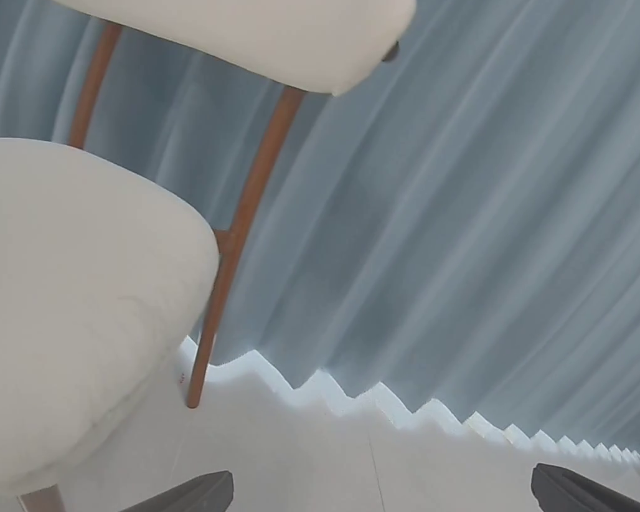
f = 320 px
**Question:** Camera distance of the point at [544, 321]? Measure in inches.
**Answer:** ~29.2 inches

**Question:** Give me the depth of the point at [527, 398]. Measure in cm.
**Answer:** ~86.8 centimetres

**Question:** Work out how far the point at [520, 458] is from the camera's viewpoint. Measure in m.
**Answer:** ~0.864 metres

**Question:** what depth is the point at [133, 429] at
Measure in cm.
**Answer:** ~51.9 centimetres

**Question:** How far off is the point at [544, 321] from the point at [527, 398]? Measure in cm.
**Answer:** ~33.6 centimetres

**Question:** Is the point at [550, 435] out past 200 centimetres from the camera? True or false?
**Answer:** false

